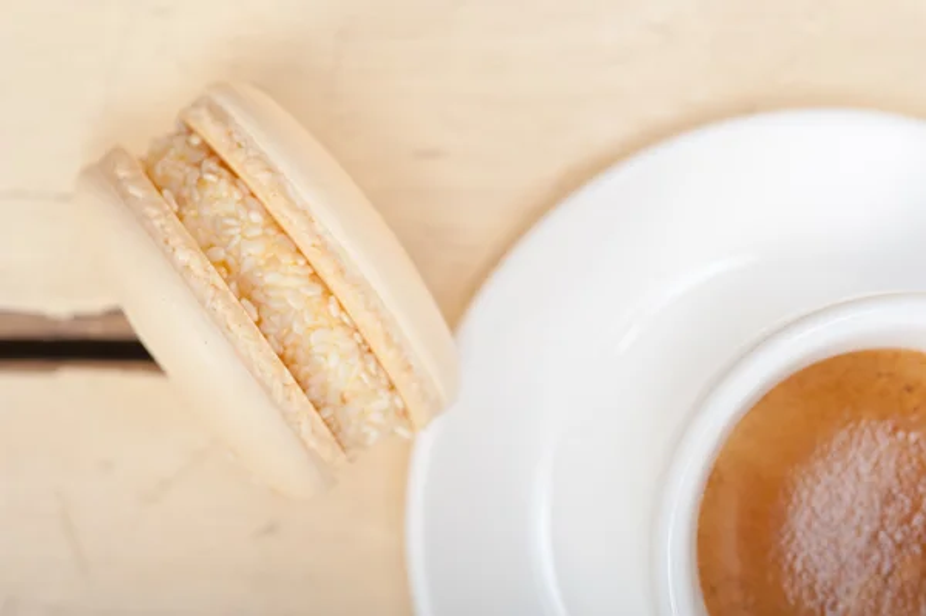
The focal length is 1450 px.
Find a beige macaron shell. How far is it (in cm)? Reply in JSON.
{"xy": [202, 332], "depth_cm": 16.8}
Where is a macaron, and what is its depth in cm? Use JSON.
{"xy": [270, 291], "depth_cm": 17.6}
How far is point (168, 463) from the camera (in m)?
0.20
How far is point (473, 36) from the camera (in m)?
0.20
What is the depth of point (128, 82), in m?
0.20
